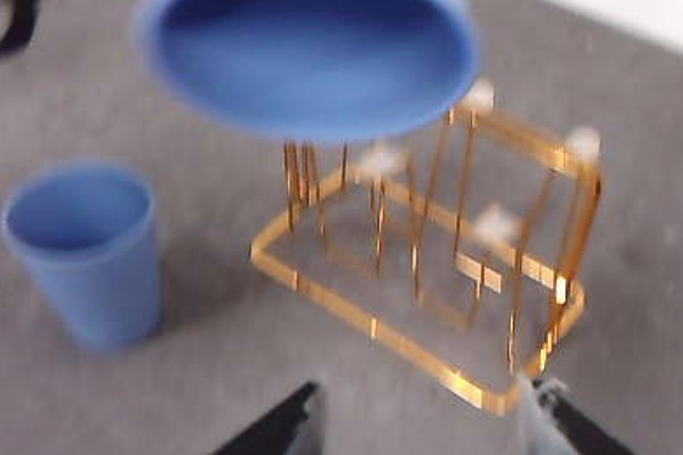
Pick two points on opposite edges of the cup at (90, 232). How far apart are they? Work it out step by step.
Physical size ≈ 12.0 cm
Edge pixels: (47, 171), (156, 326)
Apparent size = sqrt((156 - 47)^2 + (326 - 171)^2) = 189 px
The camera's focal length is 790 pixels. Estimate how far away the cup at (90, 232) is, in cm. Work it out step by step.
Depth = focal length * physical size / apparent size = 790 * 12.0 / 189 = 50.2 cm
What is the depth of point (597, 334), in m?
0.566
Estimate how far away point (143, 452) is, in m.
0.475
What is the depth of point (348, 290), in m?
0.573
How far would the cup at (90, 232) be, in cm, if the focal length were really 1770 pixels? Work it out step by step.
Depth = focal length * physical size / apparent size = 1770 * 12.0 / 189 = 112.4 cm
